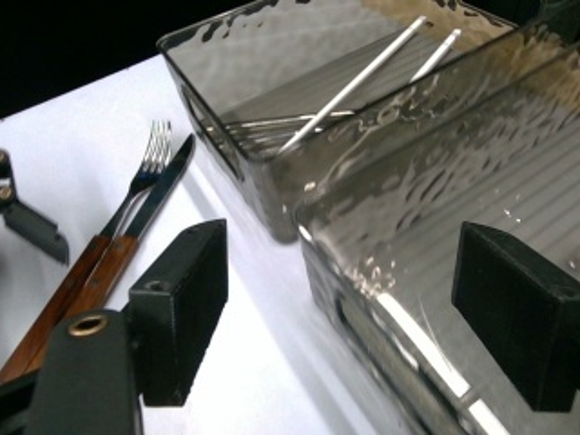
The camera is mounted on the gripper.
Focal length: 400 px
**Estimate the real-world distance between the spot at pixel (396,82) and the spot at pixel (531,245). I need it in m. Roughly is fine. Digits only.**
0.18

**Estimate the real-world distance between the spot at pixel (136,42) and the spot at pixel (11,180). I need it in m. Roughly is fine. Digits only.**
0.28

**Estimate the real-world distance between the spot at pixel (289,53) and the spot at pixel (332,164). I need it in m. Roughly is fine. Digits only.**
0.17

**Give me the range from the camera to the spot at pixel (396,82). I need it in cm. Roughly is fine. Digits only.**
33

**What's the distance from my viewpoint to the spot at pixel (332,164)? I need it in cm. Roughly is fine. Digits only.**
21

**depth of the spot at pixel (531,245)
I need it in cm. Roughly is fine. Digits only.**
22

